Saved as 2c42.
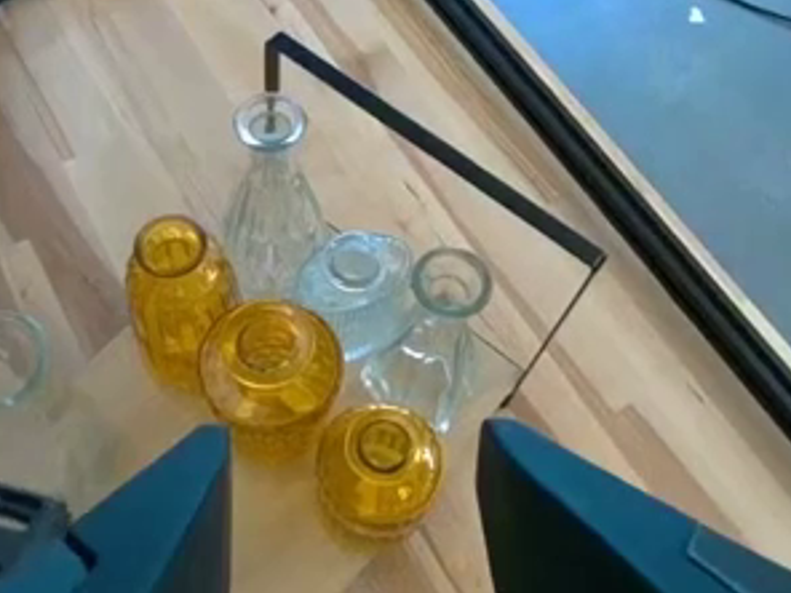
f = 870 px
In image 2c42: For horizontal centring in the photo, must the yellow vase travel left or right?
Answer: right
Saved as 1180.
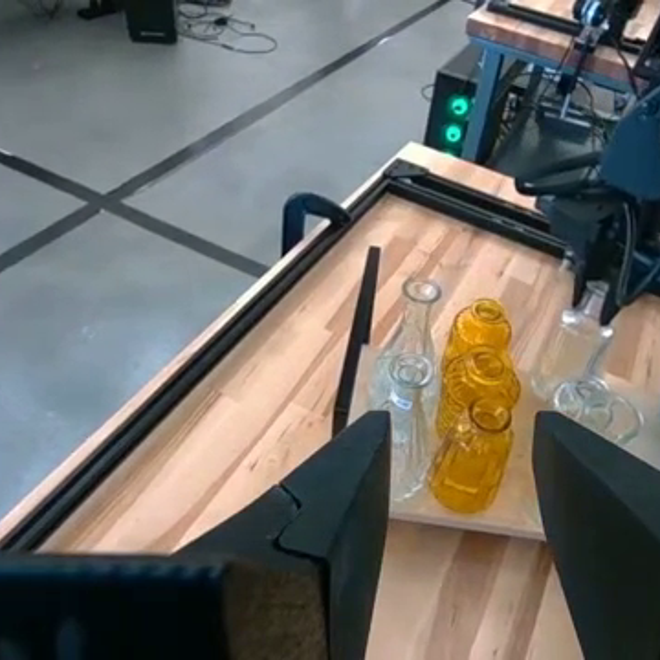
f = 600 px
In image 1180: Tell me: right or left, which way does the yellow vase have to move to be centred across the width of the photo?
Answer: left
